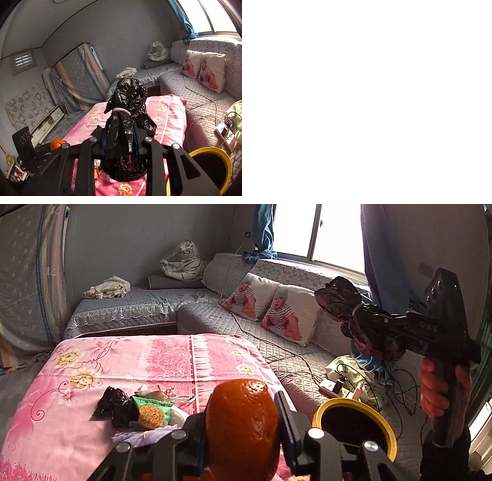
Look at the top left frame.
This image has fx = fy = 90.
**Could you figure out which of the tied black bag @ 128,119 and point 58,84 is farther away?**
point 58,84

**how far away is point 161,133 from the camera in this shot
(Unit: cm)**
34.8 cm

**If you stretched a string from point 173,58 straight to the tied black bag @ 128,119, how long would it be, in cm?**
225.7 cm

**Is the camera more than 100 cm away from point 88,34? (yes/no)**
yes

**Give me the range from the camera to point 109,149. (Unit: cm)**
6.9 cm

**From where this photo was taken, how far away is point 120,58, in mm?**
2324 mm

